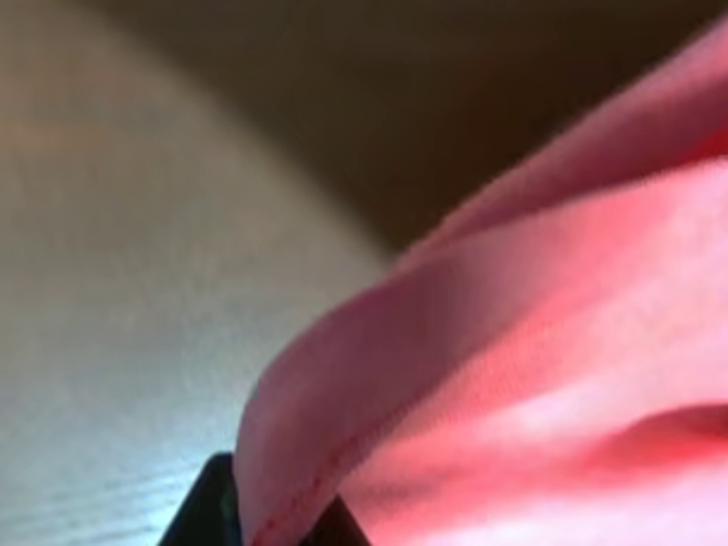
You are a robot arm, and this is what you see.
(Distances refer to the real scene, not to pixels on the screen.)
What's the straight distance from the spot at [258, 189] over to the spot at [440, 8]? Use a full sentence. A string stretched from the spot at [258, 189] to the spot at [440, 8] would measure 10.1 centimetres.
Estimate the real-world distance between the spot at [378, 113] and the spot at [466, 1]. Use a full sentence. The vector from the spot at [378, 113] to the spot at [466, 1] has a length of 5.8 centimetres.
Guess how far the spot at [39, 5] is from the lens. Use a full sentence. The depth of the spot at [39, 5] is 26.0 centimetres.
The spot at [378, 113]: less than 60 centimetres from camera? yep
